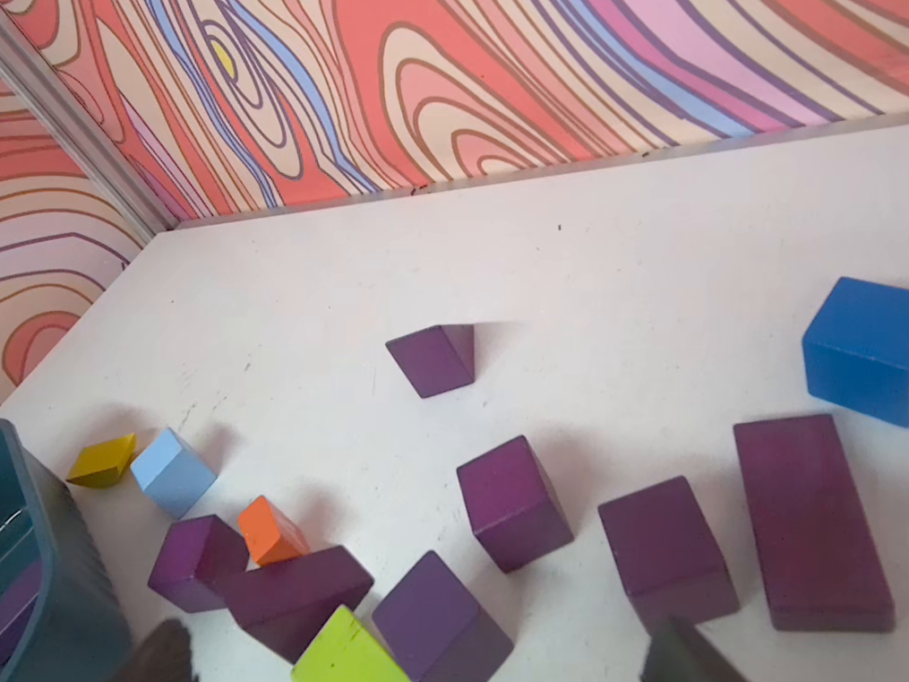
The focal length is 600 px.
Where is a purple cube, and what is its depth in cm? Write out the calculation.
Position in the image: (450, 643)
Edges: (403, 669), (478, 602)
Span in the image = √((478 - 403)² + (669 - 602)²) = 101 px
Actual span ≈ 3.1 cm
Depth = focal length × actual span / span in the image = 600 × 3.1 / 101 = 18.4 cm
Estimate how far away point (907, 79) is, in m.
0.304
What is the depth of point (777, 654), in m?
0.175
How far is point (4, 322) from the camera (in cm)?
65.1
